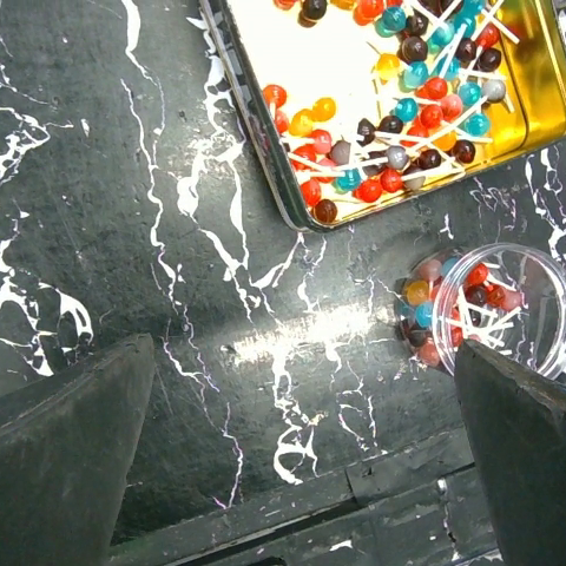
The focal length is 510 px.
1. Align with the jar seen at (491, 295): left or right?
right
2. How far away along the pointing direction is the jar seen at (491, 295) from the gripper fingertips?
approximately 11.8 cm
